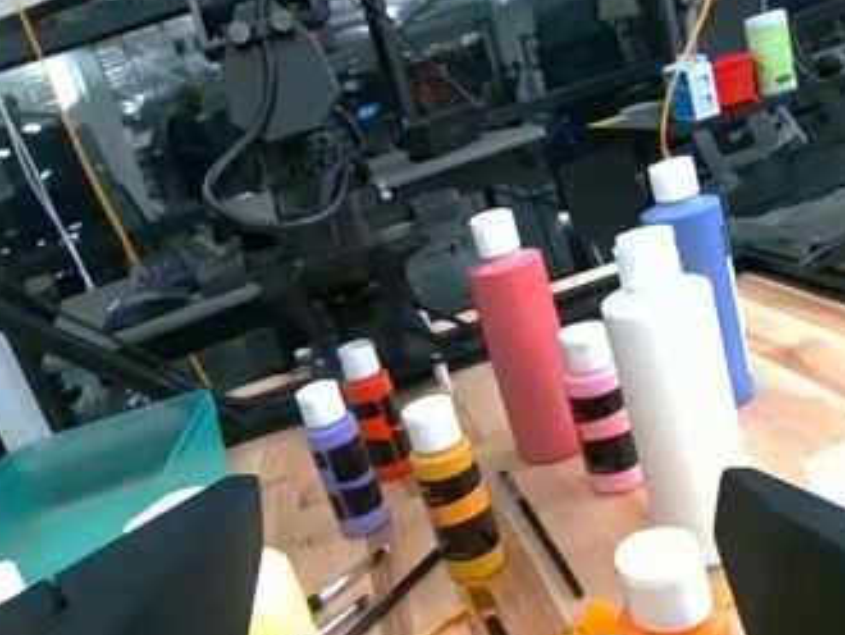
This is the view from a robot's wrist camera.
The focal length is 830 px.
If the robot must leave behind whichever item appears nearer the top of the photo, which of the orange-and-black striped bottle near (446, 464) or the orange bottle near (674, 618) does it take?
the orange bottle
Suppose both were swapped for identical balls at the same spots. Which ball would appear tinier, the orange-and-black striped bottle near (446, 464) or the orange bottle near (674, 618)?
the orange-and-black striped bottle
Would turning the camera left reduce the error in centring the orange bottle near (674, 618)?
no
Would taping a card over the left half of the image leave the orange bottle near (674, 618) mostly uncovered?
yes
